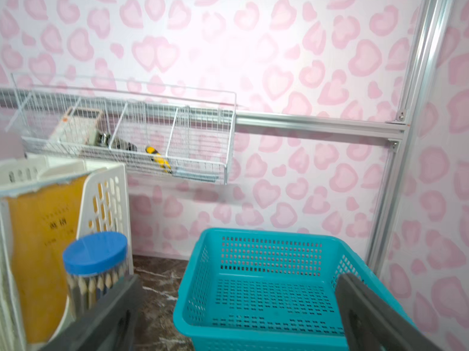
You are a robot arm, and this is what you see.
The basket at <255, 300> lies ahead of the gripper tips, along the gripper axis, by 217 mm.
Lining my fingers up with the basket at <255, 300> takes a sideways move of 40 mm to the right.
Seen from the wrist camera, the basket at <255, 300> sits off the gripper axis vertically, at 346 mm down.
